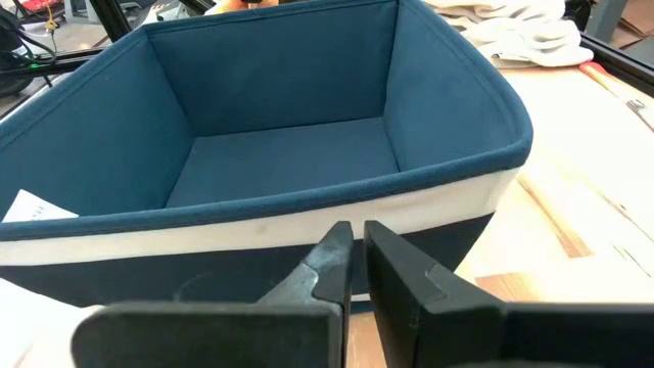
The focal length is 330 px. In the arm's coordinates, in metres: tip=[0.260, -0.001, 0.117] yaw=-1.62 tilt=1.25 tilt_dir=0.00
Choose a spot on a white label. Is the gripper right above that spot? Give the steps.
White label: at (31, 209)
Going straight down, the gripper lands: below the picture
Offset right in the picture ≈ -0.194 m
Offset up in the picture ≈ 0.070 m
Picture right, in the arm's axes = (cos(yaw), sin(yaw)) = (cos(-1.62), sin(-1.62)) = (-0.049, -0.999)
Picture up, in the arm's axes = (-sin(yaw), cos(yaw)) = (0.999, -0.049)
Move = offset right · picture right + offset up · picture up = -0.194 · (-0.049, -0.999) + 0.070 · (0.999, -0.049) = (0.079, 0.190) m
New position = tip + move = (0.260, -0.001) + (0.079, 0.190) = (0.339, 0.189) m
Distance to move = √(0.079² + 0.190²) = 0.206 m
Lined up (within 0.02 m)? 0.206 ≥ 0.02, so no
